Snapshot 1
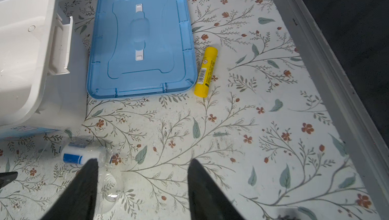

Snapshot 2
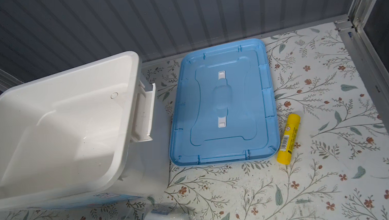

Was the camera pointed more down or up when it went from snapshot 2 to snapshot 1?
down
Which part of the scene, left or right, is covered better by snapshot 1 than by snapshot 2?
right
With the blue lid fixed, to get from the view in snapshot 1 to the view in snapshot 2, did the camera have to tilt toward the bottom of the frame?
no
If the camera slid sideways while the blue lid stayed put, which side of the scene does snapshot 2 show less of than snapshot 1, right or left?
right
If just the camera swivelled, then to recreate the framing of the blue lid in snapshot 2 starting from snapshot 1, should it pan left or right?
left
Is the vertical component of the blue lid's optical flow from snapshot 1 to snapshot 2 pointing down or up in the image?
down
